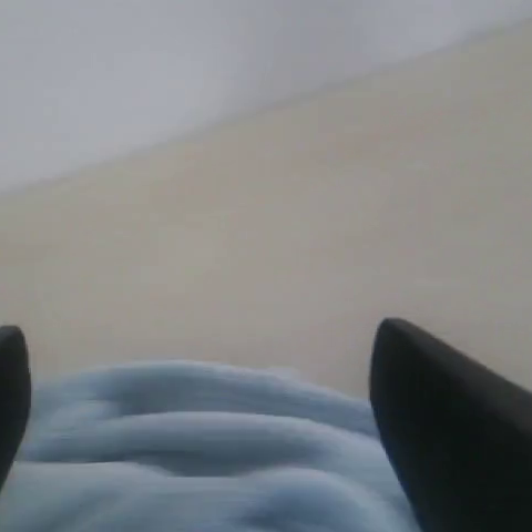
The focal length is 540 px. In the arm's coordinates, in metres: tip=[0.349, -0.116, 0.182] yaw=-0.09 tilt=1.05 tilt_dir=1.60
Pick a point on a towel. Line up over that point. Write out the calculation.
Towel: at (203, 444)
Spot straight below the gripper: below the image
Gap right in the image: about -0.042 m
Gap up in the image: about 0.057 m
Image right, in the arm's axes = (cos(yaw), sin(yaw)) = (cos(-0.09), sin(-0.09)) = (0.996, -0.090)
Image up, in the arm's axes = (-sin(yaw), cos(yaw)) = (0.090, 0.996)
Move = gap right * image right + gap up * image up = -0.042 * (0.996, -0.090) + 0.057 * (0.090, 0.996) = (-0.037, 0.061) m
New position = tip + move = (0.349, -0.116) + (-0.037, 0.061) = (0.312, -0.055) m
Length of the move = sqrt((-0.037)^2 + 0.061^2) = 0.071 m
Lined up before the move (within 0.02 m)? 0.071 >= 0.02, so no
